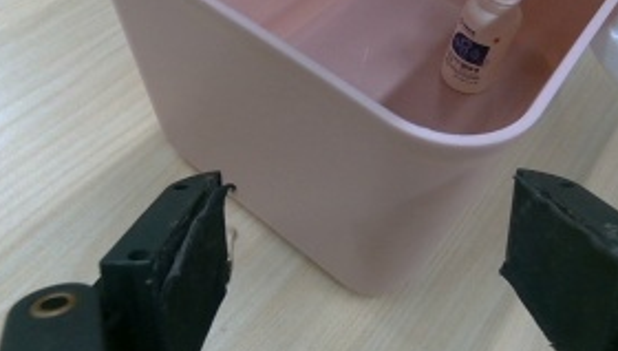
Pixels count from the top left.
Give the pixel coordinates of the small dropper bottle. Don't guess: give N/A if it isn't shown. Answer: (484,25)
